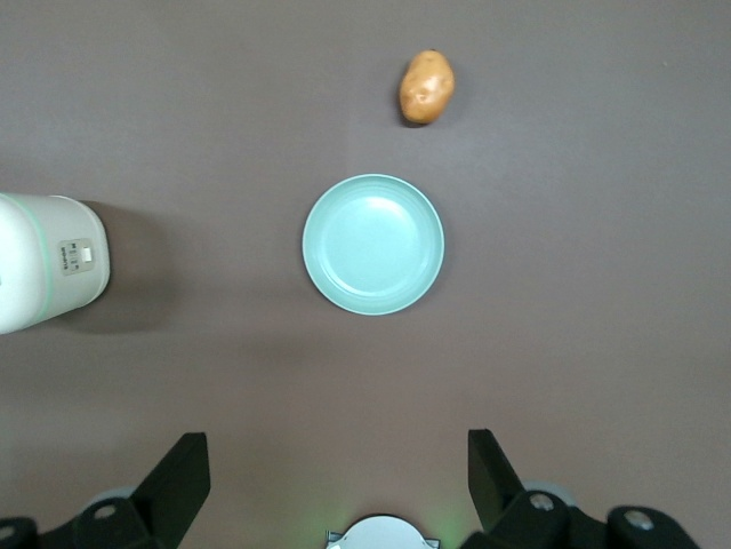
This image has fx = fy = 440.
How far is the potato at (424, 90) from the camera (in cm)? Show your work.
Actual size ≈ 9.1 cm
Opposite edges: (409, 121), (442, 55)
Size in pixels = √((442 - 409)² + (121 - 55)²) = 74 px
Distance = focal length × actual size / size in pixels = 440 × 9.1 / 74 = 54.1 cm
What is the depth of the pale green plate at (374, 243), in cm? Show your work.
Actual size ≈ 20.1 cm
Opposite edges: (302, 244), (444, 244)
Size in pixels = 444 - 302 = 142 px
Distance = focal length × actual size / size in pixels = 440 × 20.1 / 142 = 62.3 cm
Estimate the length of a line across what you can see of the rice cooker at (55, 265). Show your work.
Actual size ≈ 15.6 cm
Opposite edges: (55, 196), (55, 316)
Size in pixels = 316 - 196 = 120 px
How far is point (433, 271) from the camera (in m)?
0.63
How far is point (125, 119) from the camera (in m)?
0.62
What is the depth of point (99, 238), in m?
0.61
